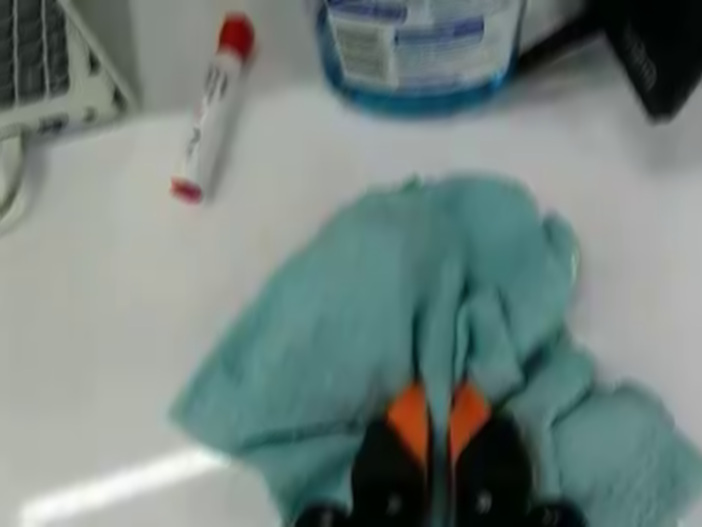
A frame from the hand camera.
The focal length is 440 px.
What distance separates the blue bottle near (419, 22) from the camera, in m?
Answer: 0.218 m
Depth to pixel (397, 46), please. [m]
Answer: 0.230 m
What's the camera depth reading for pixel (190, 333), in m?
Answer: 0.242 m
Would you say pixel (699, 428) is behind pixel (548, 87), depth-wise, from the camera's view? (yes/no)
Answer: no
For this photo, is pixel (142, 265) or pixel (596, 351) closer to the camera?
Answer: pixel (596, 351)
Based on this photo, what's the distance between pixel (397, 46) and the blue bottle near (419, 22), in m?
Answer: 0.016 m
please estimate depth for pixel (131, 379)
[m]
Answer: 0.237 m
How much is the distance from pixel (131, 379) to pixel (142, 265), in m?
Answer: 0.062 m
